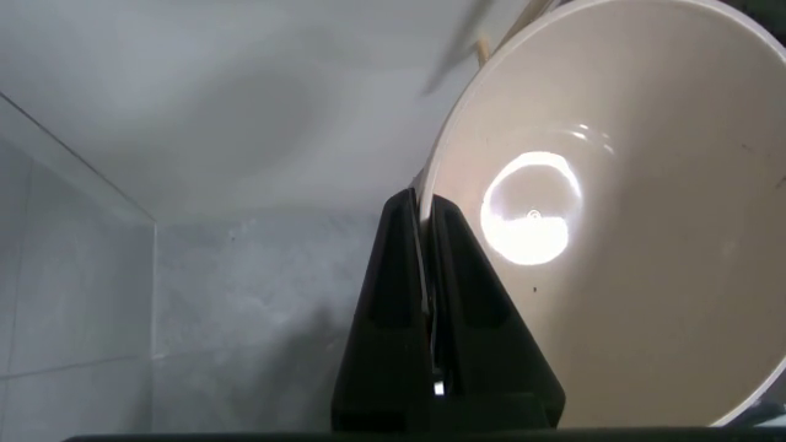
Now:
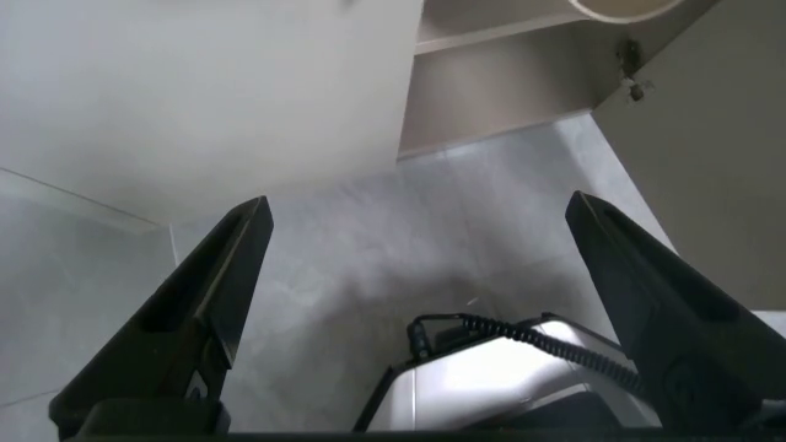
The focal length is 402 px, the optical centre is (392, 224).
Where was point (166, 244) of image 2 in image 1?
[150, 242]
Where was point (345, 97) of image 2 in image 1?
[383, 155]
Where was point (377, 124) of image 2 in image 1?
[393, 178]
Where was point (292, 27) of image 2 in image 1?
[381, 106]
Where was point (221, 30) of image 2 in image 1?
[333, 98]
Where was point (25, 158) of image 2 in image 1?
[102, 151]
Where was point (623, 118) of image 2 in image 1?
hidden
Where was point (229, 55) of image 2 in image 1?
[324, 113]
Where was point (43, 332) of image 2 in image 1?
[53, 311]
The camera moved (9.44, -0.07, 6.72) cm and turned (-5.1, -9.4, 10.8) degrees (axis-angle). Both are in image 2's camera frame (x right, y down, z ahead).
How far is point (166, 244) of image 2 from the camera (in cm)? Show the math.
Same point in image 1: (150, 242)
Lens distortion: small
Corrected for the turn = (150, 242) rotated by (5.1, 9.4, -10.8) degrees = (237, 242)
Parallax in x = 237 - 166 = 71 px
Pixels from centre = 237 - 392 = -155 px
Depth = (focal length * move right - pixels from centre * move ahead) / parallax = (402 * 9.44 - (-155) * 6.72) / 71 = (3794.88 - (-1041.6)) / 71 = 4836.48 / 71 = 68.1 cm
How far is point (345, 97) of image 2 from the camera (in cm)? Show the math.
Same point in image 1: (383, 155)
Lens distortion: small
Corrected for the turn = (383, 155) rotated by (5.1, 9.4, -10.8) degrees = (433, 114)
Parallax in x = 433 - 345 = 88 px
Pixels from centre = 433 - 392 = 41 px
Depth = (focal length * move right - pixels from centre * move ahead) / parallax = (402 * 9.44 - 41 * 6.72) / 88 = (3794.88 - 275.52) / 88 = 3519.36 / 88 = 40.0 cm
